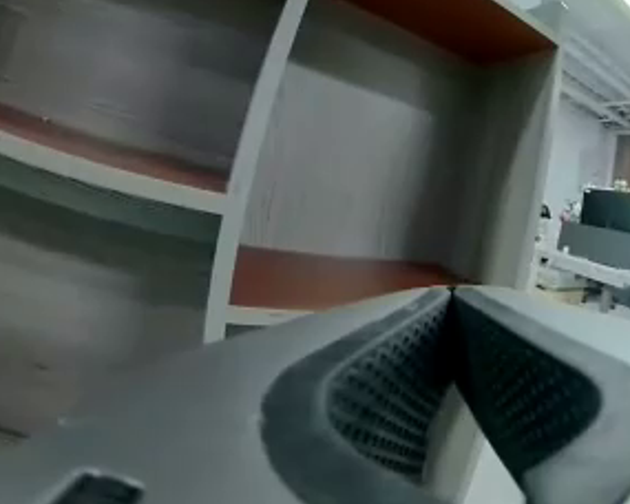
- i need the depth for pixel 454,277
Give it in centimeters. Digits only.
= 35.1
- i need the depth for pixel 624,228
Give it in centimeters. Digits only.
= 154.8
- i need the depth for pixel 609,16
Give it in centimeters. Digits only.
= 143.7
